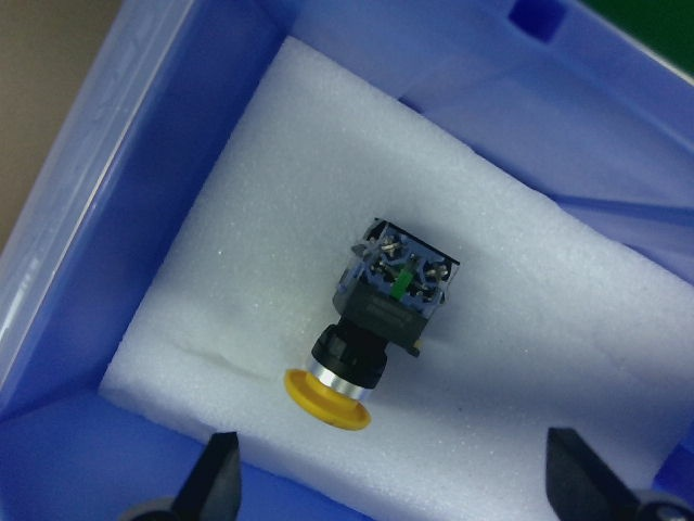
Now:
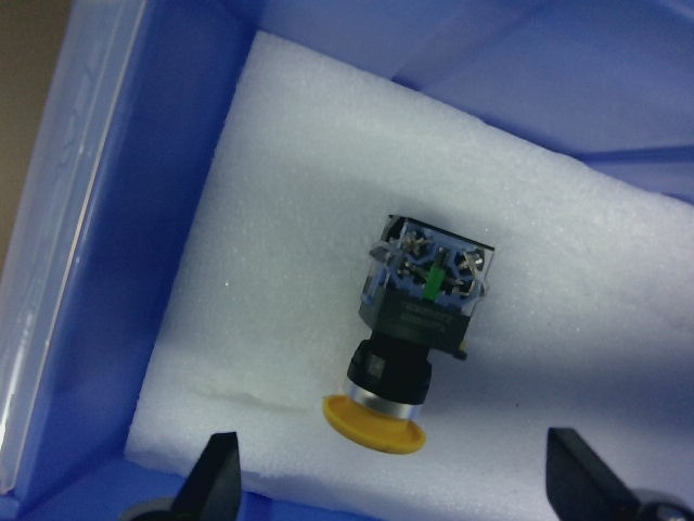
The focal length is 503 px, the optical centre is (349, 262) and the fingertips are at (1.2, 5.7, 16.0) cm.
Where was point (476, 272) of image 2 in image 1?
[440, 282]
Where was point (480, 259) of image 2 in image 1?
[447, 271]
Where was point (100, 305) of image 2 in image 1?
[104, 251]
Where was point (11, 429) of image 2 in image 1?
[5, 347]
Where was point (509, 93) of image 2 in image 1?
[495, 131]
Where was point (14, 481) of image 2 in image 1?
[1, 390]
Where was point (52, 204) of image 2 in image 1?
[78, 156]
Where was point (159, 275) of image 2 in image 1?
[162, 233]
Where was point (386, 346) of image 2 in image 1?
[349, 331]
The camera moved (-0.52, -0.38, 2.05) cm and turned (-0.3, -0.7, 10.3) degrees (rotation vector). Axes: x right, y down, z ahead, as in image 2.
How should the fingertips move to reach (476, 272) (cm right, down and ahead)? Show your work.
In image 1: (440, 282)
Lens distortion: small
Corrected for the turn = (440, 282) rotated by (0.3, 0.7, -10.3) degrees = (448, 262)
Disparity in x = 448 - 476 = -28 px
Pixels from centre = 448 - 349 = 99 px
Depth = (focal length * move right - pixels from centre * move ahead) / disparity = (503 * (-0.52) - 99 * 2.05) / (-28) = (-261.56 - 202.95) / (-28) = -464.51 / (-28) = 16.6 cm
Right of the camera = (x - centre x) * depth / focal length = (476 - 349) * 16.6 / 503 = 4.2 cm
Down from the camera = (y - centre y) * depth / focal length = (272 - 262) * 16.6 / 503 = 0.3 cm
Offset = (right, down, depth) - fingertips = (4.2, 0.3, 16.6) - (1.2, 5.7, 16.0) = (3.0, -5.4, 0.6) cm
Is that point where the fingertips would close? no
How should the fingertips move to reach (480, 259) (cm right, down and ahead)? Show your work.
In image 1: (447, 271)
Lens distortion: small
Corrected for the turn = (447, 271) rotated by (0.3, 0.7, -10.3) degrees = (453, 250)
Disparity in x = 453 - 480 = -27 px
Pixels from centre = 453 - 349 = 104 px
Depth = (focal length * move right - pixels from centre * move ahead) / disparity = (503 * (-0.52) - 104 * 2.05) / (-27) = (-261.56 - 213.2) / (-27) = -474.76 / (-27) = 17.6 cm
Right of the camera = (x - centre x) * depth / focal length = (480 - 349) * 17.6 / 503 = 4.6 cm
Down from the camera = (y - centre y) * depth / focal length = (259 - 262) * 17.6 / 503 = -0.1 cm
Offset = (right, down, depth) - fingertips = (4.6, -0.1, 17.6) - (1.2, 5.7, 16.0) = (3.4, -5.8, 1.6) cm
Is that point where the fingertips would close? no
